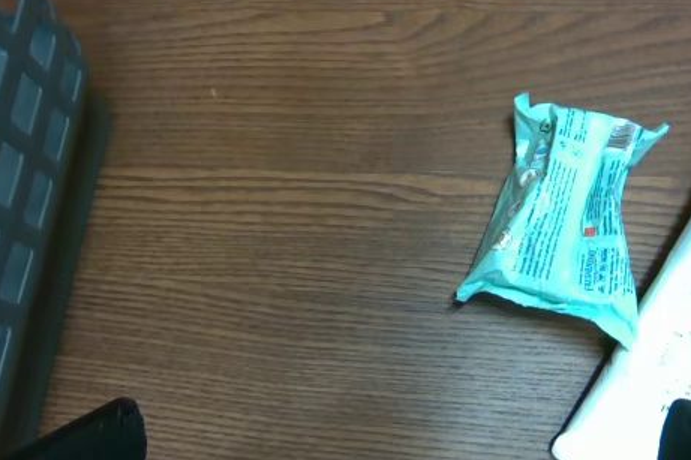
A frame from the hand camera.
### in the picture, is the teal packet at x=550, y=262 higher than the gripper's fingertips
yes

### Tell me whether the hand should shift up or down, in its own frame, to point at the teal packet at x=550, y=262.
down

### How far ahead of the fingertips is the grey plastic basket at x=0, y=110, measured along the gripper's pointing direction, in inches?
5.3 inches

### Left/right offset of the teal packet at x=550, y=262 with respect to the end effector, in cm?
right: 7.0 centimeters

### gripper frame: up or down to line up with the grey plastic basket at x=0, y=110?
up

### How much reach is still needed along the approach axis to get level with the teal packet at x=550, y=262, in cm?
12.5 centimeters

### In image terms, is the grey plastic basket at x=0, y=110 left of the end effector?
yes

